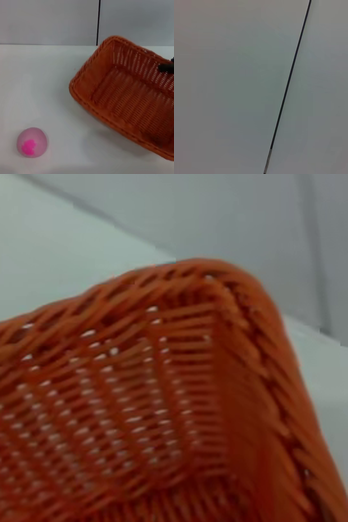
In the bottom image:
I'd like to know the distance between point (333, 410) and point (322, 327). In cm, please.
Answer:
4.6
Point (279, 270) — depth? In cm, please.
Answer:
38.6
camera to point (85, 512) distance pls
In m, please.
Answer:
0.354
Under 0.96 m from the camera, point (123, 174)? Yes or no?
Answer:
Yes
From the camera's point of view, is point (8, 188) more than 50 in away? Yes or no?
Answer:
No
